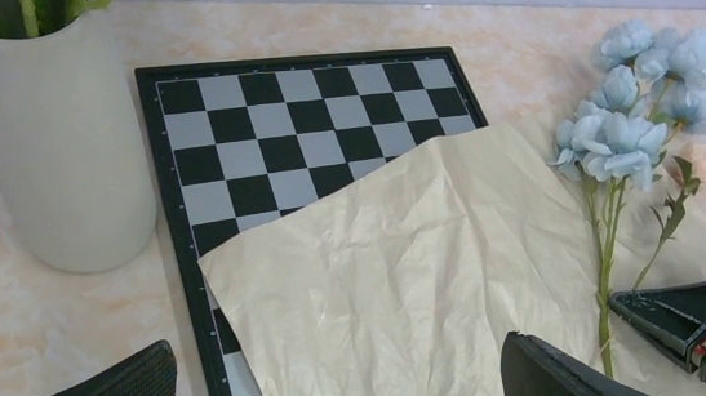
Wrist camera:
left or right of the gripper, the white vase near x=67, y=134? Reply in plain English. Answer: In this image, the white vase near x=67, y=134 sits on the gripper's left.
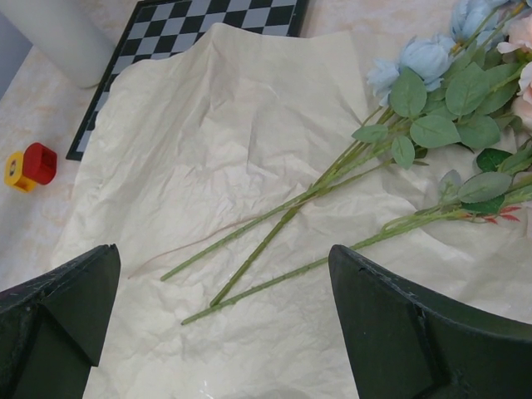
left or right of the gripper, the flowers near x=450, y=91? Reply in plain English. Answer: In this image, the flowers near x=450, y=91 sits on the gripper's right.
